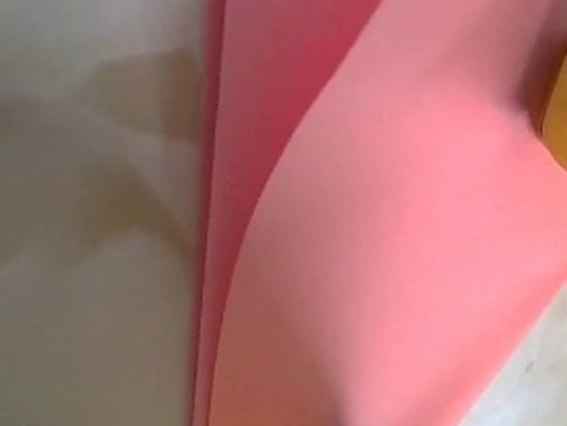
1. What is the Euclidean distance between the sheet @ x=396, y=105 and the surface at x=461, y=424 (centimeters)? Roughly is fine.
5 centimeters
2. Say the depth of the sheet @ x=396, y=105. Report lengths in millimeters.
82 millimeters
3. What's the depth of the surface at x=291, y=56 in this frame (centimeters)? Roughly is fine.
7 centimeters
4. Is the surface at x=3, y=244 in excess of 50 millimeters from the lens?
yes
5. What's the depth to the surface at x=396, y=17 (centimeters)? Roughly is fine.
8 centimeters
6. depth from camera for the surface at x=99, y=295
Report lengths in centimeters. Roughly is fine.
7 centimeters
